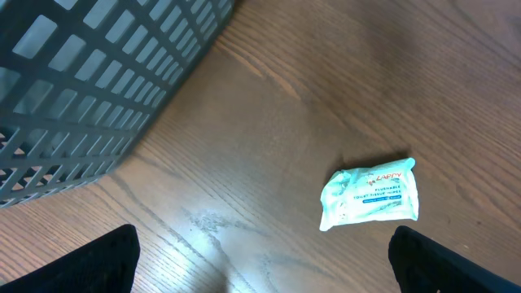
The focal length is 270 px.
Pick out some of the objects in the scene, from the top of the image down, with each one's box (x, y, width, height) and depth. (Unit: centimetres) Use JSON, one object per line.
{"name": "gray plastic basket", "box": [0, 0, 234, 208], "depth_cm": 19.5}
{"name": "white tissue packet", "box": [320, 158, 99, 73], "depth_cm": 33.3}

